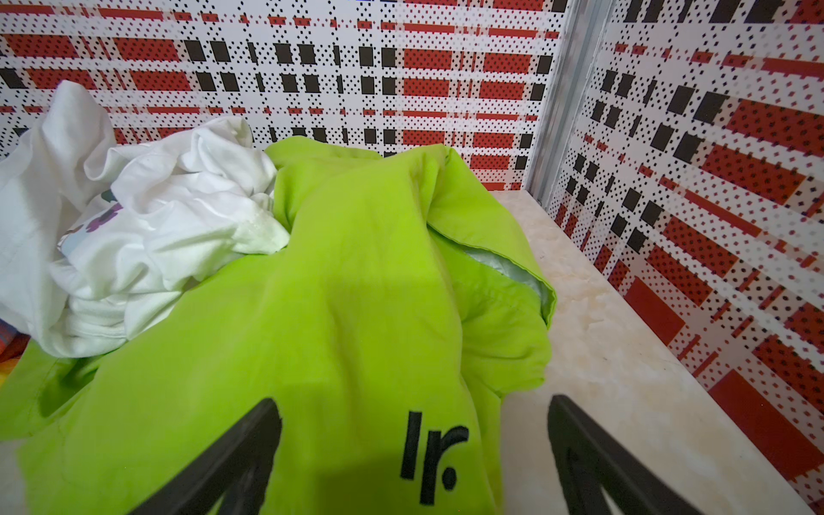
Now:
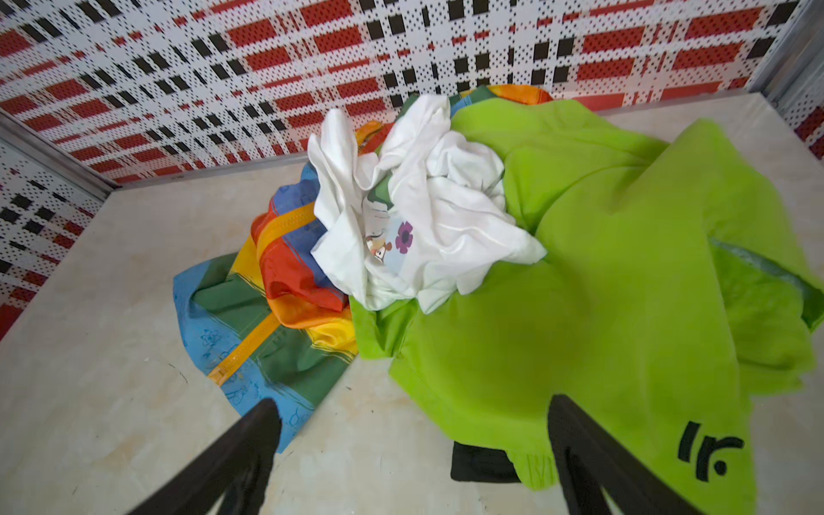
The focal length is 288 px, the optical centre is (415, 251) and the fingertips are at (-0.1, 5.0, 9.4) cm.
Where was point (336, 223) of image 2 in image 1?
[3, 192]
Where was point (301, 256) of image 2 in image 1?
out of view
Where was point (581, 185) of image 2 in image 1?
[333, 177]
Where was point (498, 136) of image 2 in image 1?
[290, 159]
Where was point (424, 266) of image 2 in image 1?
[115, 250]
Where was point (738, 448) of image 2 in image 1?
[465, 441]
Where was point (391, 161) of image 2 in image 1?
[138, 149]
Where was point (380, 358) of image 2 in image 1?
[27, 434]
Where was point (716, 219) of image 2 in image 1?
[454, 218]
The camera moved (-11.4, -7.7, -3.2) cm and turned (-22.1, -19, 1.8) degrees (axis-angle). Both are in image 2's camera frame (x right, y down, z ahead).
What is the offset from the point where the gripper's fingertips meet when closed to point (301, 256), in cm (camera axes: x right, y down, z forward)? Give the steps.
In image 1: out of view, so can't triangulate
Estimated depth ≈ 27.5 cm
Right of the camera = (x − centre x) × depth ÷ focal length = (301 − 415) × 27.5 ÷ 288 = -10.9 cm
Down from the camera = (y − centre y) × depth ÷ focal length = (256 − 251) × 27.5 ÷ 288 = 0.5 cm
From the fingertips = (right, down, depth) − fingertips = (-10.9, 0.5, 27.5) − (-0.1, 5.0, 9.4) = (-10.8, -4.5, 18.1) cm
Between the fingers? no
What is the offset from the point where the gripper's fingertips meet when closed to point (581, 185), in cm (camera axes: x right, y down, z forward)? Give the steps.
In image 1: (333, 177)
Lens distortion: small
Without the rotation = (333, 177) rotated by (22.1, 19, -1.8) degrees = (421, 46)
Parallax in x = 421 − 581 = -160 px
Pixels from centre = 421 − 415 = 6 px
Depth = (focal length × move right − pixels from centre × move ahead) ÷ parallax = (288 × (-11.4) − 6 × (-3.2)) ÷ (-160) = (-3283.2 − (-19.2)) ÷ (-160) = -3264 ÷ (-160) = 20.4 cm
Right of the camera ≈ 11.7 cm
Down from the camera ≈ -4.4 cm
From the fingertips = (right, down, depth) − fingertips = (11.7, -4.4, 20.4) − (-0.1, 5.0, 9.4) = (11.8, -9.4, 11.0) cm
Between the fingers? no
